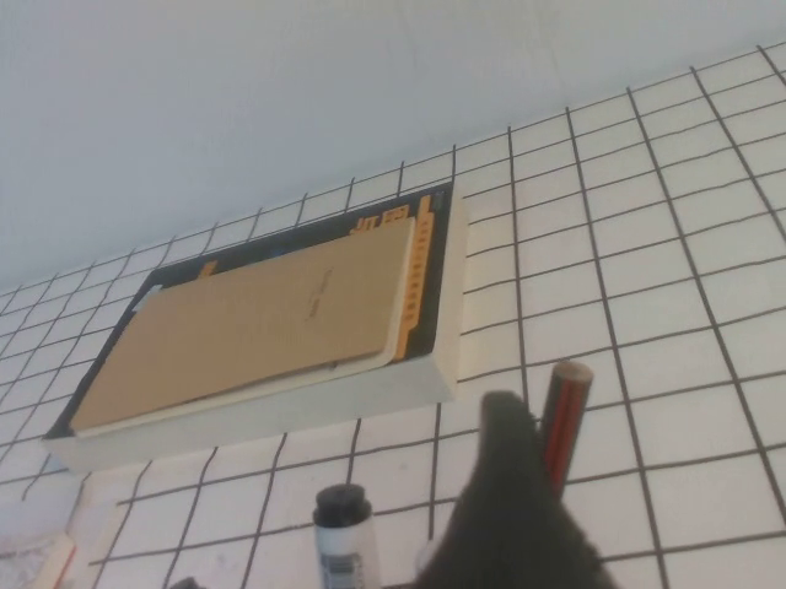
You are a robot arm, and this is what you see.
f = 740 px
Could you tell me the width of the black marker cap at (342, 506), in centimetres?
1.3 cm

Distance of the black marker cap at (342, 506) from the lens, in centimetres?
18.6 cm

